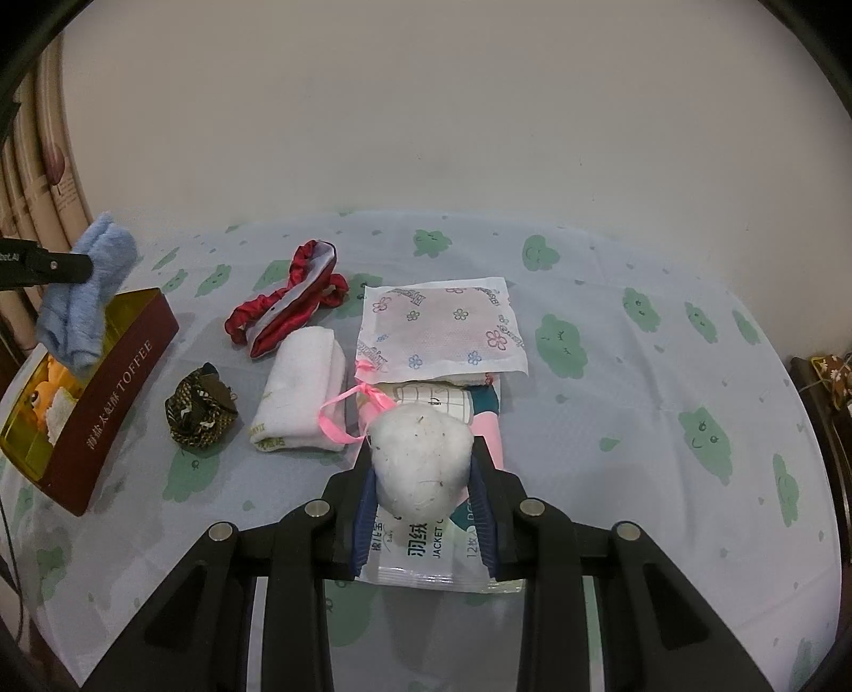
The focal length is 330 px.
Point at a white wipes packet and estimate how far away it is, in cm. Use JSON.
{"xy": [433, 330], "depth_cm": 19.1}
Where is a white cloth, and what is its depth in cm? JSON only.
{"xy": [309, 368], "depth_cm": 19.0}
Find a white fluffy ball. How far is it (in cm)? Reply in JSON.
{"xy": [421, 447], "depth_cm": 10.1}
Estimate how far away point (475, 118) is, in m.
0.313
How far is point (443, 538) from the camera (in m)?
0.131
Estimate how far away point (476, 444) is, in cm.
11.1
